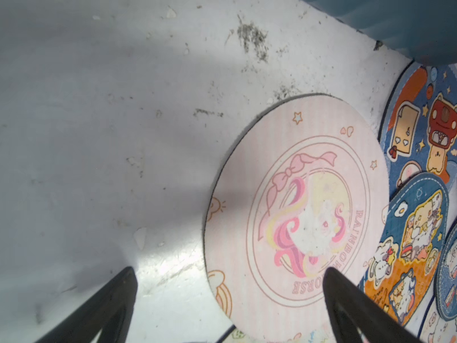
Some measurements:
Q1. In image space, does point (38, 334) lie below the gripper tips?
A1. yes

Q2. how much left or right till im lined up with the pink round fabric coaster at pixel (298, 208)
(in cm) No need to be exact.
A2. right: 5 centimetres

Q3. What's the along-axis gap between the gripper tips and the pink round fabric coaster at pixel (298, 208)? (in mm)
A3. 52 millimetres

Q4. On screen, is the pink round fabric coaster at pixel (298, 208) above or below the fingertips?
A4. above

